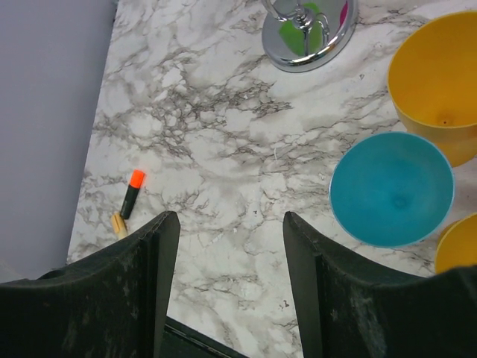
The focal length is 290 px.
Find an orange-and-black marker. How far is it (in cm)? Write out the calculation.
Position in the image: (138, 175)
Opposite edges: (122, 217), (140, 170)
Span in the image = sqrt((140 - 122)**2 + (217 - 170)**2) = 50 px
Physical span ~ 10.6 cm
Distance from the camera = focal length * physical span / span in the image = 290 * 10.6 / 50 = 61.5 cm
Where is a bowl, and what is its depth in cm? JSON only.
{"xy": [406, 171], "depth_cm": 24.8}
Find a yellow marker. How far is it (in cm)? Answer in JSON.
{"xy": [116, 220], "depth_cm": 61.4}
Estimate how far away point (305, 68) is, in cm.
43.6
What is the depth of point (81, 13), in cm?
74.7
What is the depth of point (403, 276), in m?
0.07
